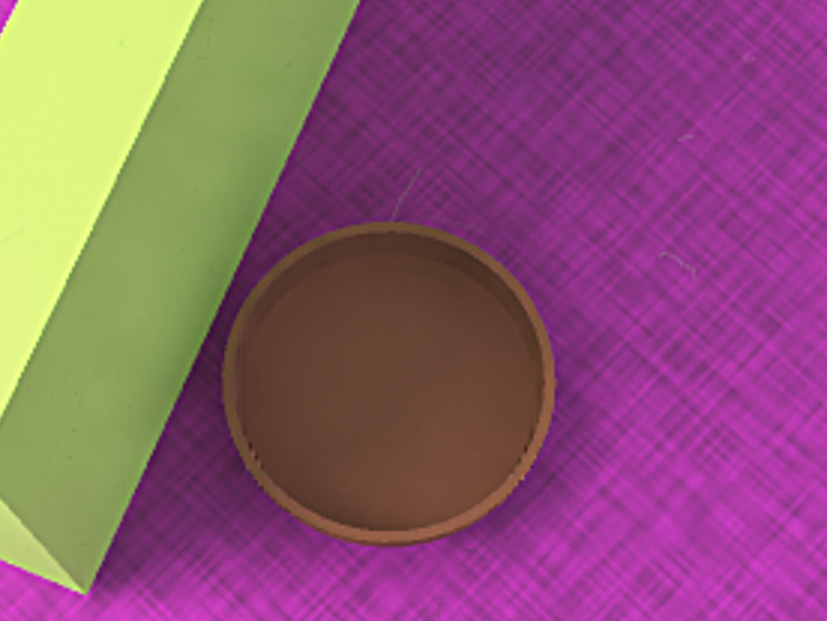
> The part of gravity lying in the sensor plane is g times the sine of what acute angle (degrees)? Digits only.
18
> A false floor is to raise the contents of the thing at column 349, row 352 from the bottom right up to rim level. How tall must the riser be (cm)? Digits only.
1
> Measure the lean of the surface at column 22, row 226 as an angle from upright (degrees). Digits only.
90
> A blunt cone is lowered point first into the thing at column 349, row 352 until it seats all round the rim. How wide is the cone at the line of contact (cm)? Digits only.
6
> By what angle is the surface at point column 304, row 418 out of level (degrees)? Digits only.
0
